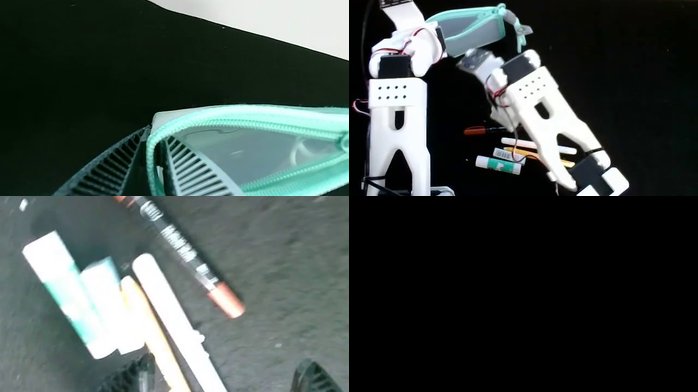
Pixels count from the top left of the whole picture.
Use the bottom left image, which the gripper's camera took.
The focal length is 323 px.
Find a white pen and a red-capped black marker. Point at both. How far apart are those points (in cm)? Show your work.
White pen: at (182, 335), depth ≈ 22.4 cm
Red-capped black marker: at (162, 232), depth ≈ 19.0 cm
Gap across the image ≈ 6.4 cm
Depth gap = 22.4 - 19.0 = 3.4 cm
Distance = √(gap across the image² + depth gap²) = √(6.4² + 3.4²) = 7.2 cm
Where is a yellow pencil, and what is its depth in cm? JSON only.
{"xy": [162, 361], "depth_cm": 23.1}
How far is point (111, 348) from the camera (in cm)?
22.9
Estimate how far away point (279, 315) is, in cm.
22.1
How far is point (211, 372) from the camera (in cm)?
23.9
